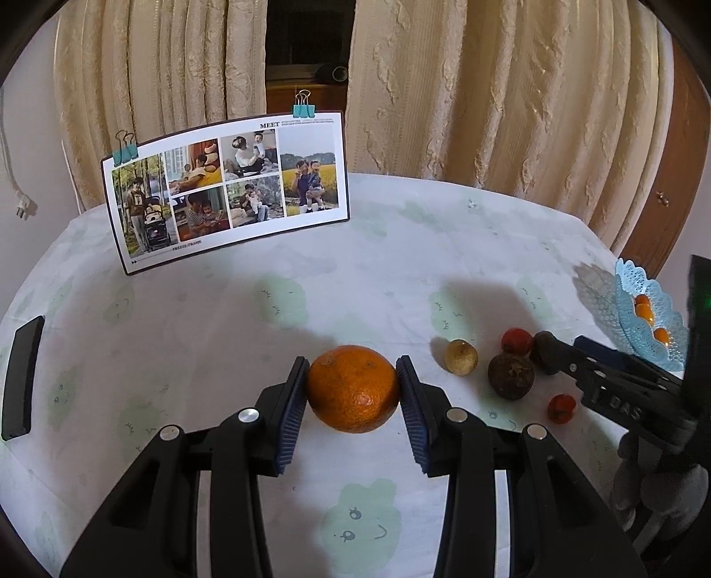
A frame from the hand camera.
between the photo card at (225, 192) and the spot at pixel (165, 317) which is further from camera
photo card at (225, 192)
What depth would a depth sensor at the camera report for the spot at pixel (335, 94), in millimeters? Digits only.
538
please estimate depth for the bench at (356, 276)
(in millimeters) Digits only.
273
